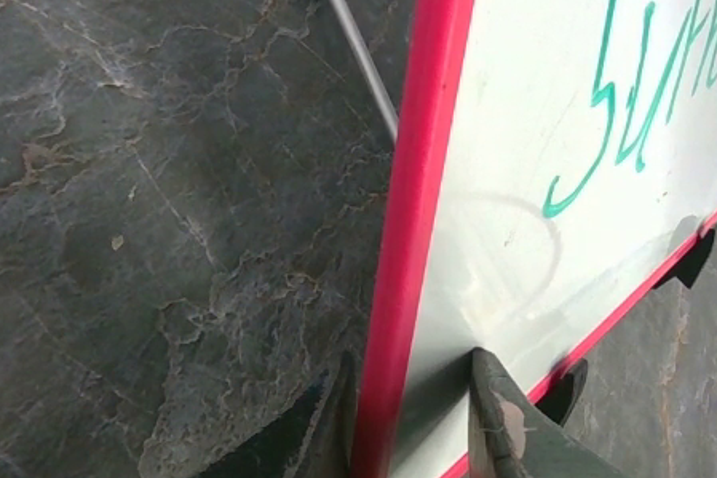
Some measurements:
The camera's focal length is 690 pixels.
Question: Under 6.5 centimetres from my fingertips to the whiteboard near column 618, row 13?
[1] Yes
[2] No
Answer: 2

